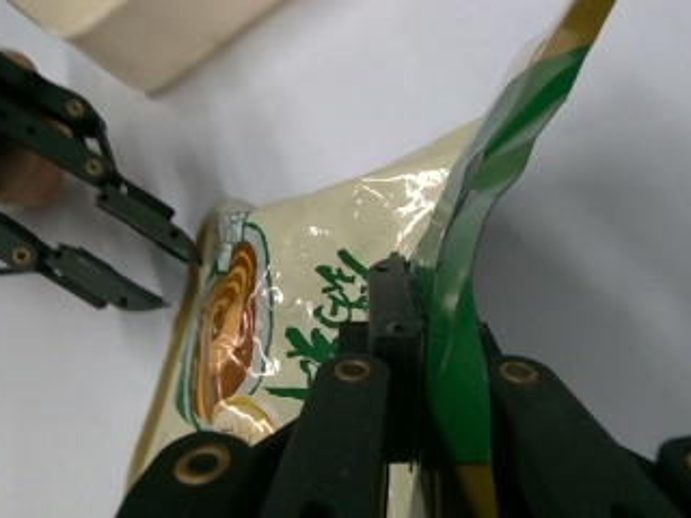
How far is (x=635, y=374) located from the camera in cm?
11.5

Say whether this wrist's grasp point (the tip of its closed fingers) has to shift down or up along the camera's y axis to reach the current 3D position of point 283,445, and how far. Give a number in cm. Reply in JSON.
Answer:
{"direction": "down", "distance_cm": 2.0}

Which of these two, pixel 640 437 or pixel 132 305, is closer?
pixel 640 437

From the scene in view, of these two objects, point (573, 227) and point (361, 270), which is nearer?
point (573, 227)

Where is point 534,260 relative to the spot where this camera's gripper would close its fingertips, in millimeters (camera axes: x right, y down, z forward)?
(44, -6, 26)

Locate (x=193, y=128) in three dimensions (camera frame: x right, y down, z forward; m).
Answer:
(-0.076, -0.066, 0.238)

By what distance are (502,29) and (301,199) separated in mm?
102

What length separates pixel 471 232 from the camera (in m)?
0.078

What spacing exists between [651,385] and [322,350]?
0.093m

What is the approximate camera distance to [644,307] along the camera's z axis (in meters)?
0.120

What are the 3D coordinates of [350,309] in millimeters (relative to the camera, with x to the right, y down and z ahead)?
(2, 17, 158)

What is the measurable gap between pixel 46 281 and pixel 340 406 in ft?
0.763

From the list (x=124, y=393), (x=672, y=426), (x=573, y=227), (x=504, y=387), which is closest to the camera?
(x=504, y=387)

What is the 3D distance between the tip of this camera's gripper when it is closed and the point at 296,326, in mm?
62

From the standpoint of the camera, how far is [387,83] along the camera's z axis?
0.193m

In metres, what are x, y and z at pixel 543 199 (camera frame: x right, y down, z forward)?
(0.062, -0.019, 0.144)

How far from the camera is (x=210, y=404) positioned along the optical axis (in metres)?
0.167

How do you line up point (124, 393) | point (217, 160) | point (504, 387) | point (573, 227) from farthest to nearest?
point (217, 160), point (124, 393), point (573, 227), point (504, 387)

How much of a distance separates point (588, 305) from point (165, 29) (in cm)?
22.8

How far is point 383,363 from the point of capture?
7.3cm

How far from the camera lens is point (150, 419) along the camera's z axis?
0.177m

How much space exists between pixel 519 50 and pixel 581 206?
0.069 metres

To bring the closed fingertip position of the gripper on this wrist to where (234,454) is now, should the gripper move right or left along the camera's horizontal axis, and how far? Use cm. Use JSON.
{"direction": "left", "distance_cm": 2.6}

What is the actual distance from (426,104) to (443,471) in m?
0.147

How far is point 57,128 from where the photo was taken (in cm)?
16.8

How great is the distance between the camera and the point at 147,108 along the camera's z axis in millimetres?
263
